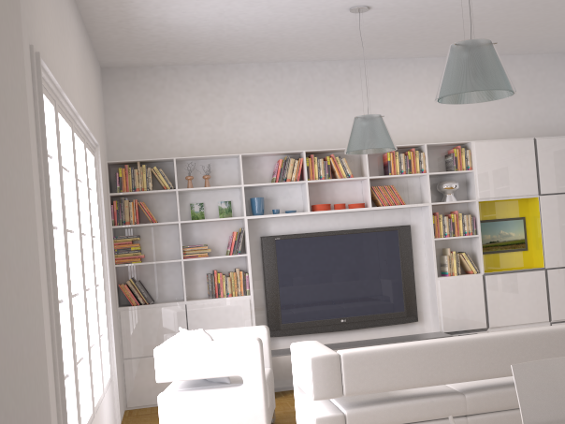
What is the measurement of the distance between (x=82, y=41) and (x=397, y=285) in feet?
13.7

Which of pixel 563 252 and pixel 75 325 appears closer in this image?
pixel 75 325

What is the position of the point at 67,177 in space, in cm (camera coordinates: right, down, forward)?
(-138, -22, 553)

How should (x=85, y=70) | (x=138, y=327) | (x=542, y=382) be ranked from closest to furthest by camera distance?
1. (x=542, y=382)
2. (x=85, y=70)
3. (x=138, y=327)

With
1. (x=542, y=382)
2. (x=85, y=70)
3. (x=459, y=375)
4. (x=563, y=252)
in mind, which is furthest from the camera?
(x=563, y=252)

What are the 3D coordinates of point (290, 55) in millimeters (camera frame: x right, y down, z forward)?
(90, -1654, 8846)

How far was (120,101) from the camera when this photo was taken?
8.90 meters

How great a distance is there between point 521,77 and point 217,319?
4.47 m

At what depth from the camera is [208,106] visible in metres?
9.02

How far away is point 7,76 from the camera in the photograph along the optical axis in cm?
227

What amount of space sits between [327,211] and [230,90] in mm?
1687

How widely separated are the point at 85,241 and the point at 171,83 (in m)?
3.11

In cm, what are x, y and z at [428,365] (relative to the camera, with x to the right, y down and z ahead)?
(87, 92, 489)

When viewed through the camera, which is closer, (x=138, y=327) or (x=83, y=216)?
(x=83, y=216)

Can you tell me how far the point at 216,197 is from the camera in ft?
29.2

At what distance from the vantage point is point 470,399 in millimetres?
4921

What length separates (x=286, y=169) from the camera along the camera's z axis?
879cm

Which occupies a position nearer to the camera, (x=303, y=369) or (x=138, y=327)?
(x=303, y=369)

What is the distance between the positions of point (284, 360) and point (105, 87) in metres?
3.44

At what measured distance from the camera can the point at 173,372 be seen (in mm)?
6098

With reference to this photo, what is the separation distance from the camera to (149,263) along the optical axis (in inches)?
334

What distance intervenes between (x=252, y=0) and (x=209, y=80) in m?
2.32

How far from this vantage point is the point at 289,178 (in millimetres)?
8766
